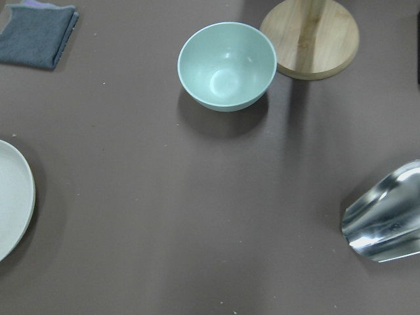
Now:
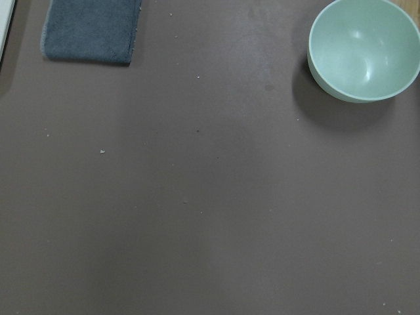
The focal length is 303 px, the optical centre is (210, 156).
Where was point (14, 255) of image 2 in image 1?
out of view
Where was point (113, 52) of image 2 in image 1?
[41, 59]
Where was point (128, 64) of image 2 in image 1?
[52, 69]
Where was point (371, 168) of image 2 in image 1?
[233, 172]
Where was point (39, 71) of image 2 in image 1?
out of view
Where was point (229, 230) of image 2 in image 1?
[97, 212]
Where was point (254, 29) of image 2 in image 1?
[158, 49]
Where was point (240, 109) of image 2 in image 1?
[131, 112]
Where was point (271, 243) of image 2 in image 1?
[129, 228]
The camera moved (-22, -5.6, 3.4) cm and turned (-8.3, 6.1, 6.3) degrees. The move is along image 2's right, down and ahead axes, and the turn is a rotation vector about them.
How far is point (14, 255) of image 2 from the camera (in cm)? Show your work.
Same point in image 1: out of view, so can't triangulate
Depth by eye: about 37.9 cm
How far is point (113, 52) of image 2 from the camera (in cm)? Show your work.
Same point in image 1: (41, 59)
Lens distortion: small
Corrected for the turn = (41, 59) rotated by (8.3, -6.1, -6.3) degrees = (-30, 23)
Disparity in x = -30 - 113 = -143 px
Pixels from centre = -30 - 210 = -240 px
Depth = (focal length * move right - pixels from centre * move ahead) / disparity = (303 * (-22) - (-240) * 3.4) / (-143) = (-6666 - (-816)) / (-143) = -5850 / (-143) = 40.9 cm
